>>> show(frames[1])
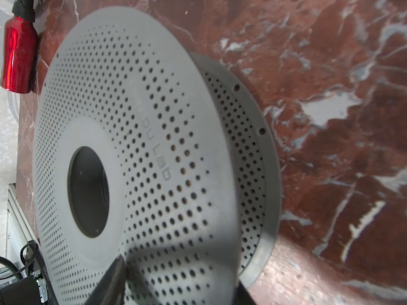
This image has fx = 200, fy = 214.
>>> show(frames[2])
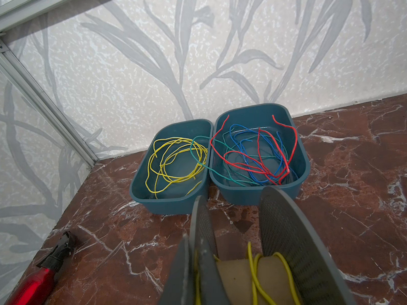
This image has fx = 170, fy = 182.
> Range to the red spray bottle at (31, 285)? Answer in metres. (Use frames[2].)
0.279 m.
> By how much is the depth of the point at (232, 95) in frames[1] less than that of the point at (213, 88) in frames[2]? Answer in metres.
0.345 m.
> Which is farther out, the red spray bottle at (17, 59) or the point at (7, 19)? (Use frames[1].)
The point at (7, 19).
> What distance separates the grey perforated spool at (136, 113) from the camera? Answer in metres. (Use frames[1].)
0.082 m.
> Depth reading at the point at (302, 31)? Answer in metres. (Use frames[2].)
0.397 m.
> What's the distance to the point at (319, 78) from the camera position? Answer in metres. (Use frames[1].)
0.111 m.
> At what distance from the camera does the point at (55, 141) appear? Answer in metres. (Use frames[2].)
0.510 m.
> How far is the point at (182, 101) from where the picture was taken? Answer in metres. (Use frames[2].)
0.496 m.
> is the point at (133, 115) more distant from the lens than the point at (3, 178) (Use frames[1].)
Nope.
